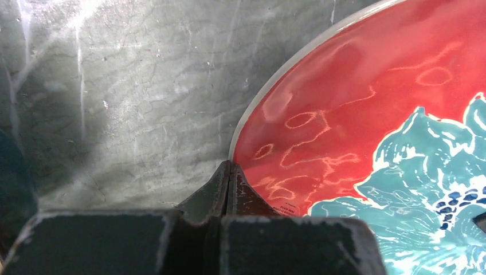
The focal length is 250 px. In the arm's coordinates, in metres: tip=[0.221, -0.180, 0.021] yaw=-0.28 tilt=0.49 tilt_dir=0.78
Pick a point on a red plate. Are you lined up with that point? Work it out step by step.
Red plate: at (355, 103)
Where the gripper would land: (227, 156)
Error right in the picture ≈ 0.063 m
Error up in the picture ≈ 0.042 m
Picture right, in the arm's axes = (cos(yaw), sin(yaw)) = (cos(-0.28), sin(-0.28)) = (0.961, -0.276)
Picture up, in the arm's axes = (-sin(yaw), cos(yaw)) = (0.276, 0.961)
Move = error right * picture right + error up * picture up = 0.063 * (0.961, -0.276) + 0.042 * (0.276, 0.961) = (0.072, 0.023) m
Goal = tip + move = (0.221, -0.180) + (0.072, 0.023) = (0.293, -0.157) m
Length of the move = sqrt(0.072^2 + 0.023^2) = 0.076 m
Lined up (within 0.02 m)? 0.076 >= 0.02, so no
